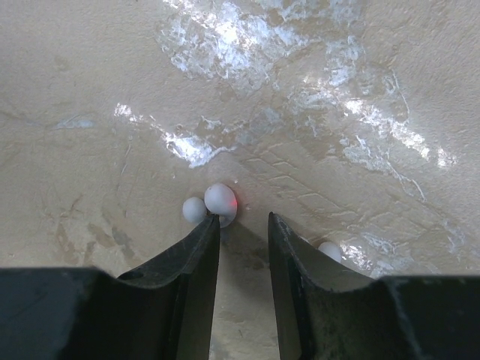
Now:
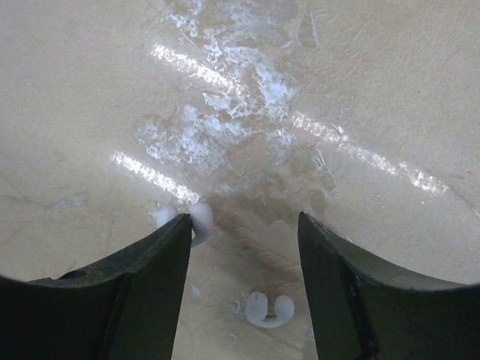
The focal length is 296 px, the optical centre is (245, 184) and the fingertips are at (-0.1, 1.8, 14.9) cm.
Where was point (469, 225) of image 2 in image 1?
out of view
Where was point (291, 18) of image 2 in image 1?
out of view
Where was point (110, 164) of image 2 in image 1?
[125, 77]
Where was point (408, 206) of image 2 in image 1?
out of view
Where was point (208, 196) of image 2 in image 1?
[246, 122]
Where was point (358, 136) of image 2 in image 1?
[449, 51]
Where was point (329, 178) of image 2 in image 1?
[402, 105]
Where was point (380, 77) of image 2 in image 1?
out of view
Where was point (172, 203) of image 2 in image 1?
[200, 128]
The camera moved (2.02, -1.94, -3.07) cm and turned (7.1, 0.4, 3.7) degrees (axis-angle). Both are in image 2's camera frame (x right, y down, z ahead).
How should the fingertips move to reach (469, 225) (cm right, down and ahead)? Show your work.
Same point in image 1: out of view, so can't triangulate
Depth ≈ 15.6 cm
Right of the camera = (x - centre x) × depth / focal length = (469 - 245) × 15.6 / 296 = 11.8 cm
Down from the camera = (y - centre y) × depth / focal length = (225 - 184) × 15.6 / 296 = 2.2 cm
From the fingertips = (right, down, depth) - fingertips = (11.8, 2.2, 15.6) - (-0.1, 1.8, 14.9) = (11.9, 0.4, 0.7) cm
Would the fingertips close on that exact spot? no
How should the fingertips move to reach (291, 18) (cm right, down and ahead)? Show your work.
Same point in image 1: out of view, so can't triangulate
Depth ≈ 16.2 cm
Right of the camera = (x - centre x) × depth / focal length = (291 - 245) × 16.2 / 296 = 2.5 cm
Down from the camera = (y - centre y) × depth / focal length = (18 - 184) × 16.2 / 296 = -9.1 cm
From the fingertips = (right, down, depth) - fingertips = (2.5, -9.1, 16.2) - (-0.1, 1.8, 14.9) = (2.6, -10.9, 1.3) cm
Would the fingertips close on that exact spot? no
